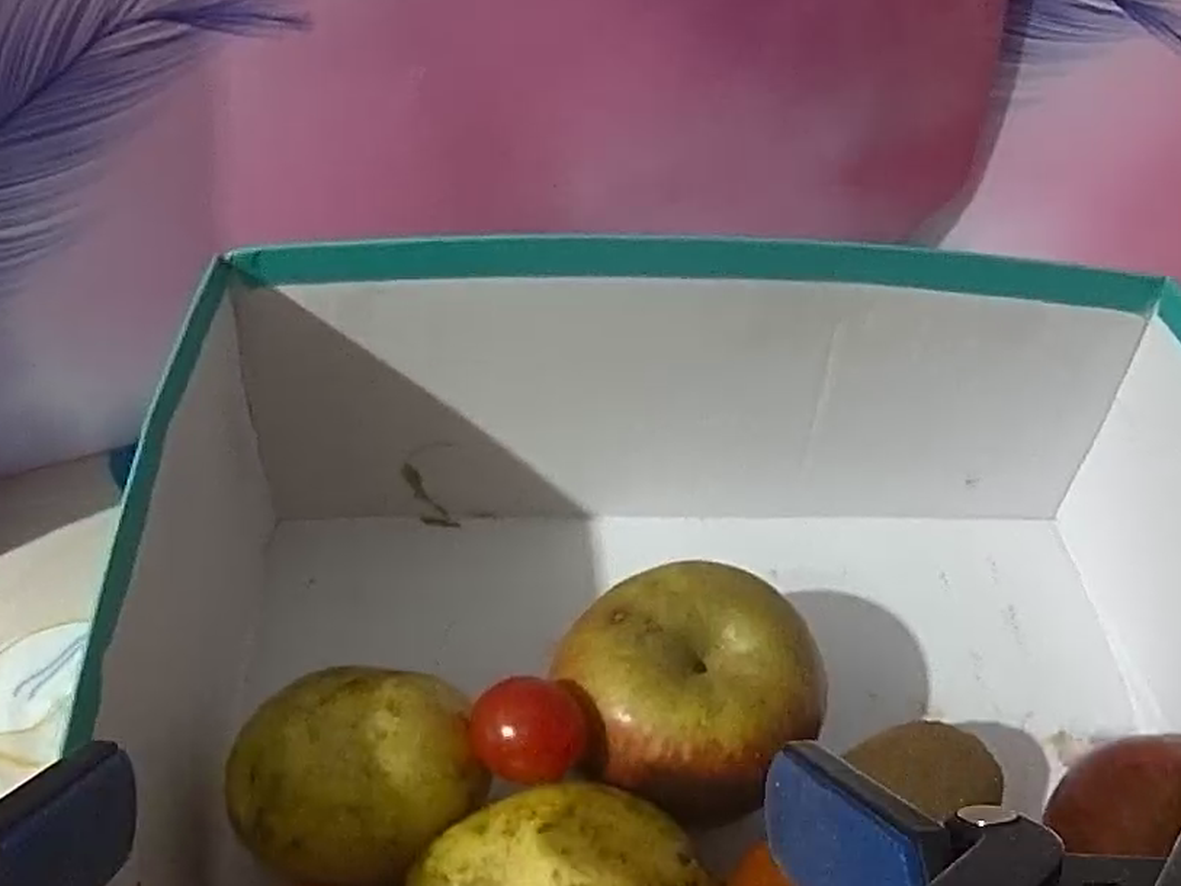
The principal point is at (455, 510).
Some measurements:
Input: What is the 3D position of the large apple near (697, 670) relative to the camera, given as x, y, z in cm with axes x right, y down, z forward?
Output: (6.0, 4.2, 24.8)
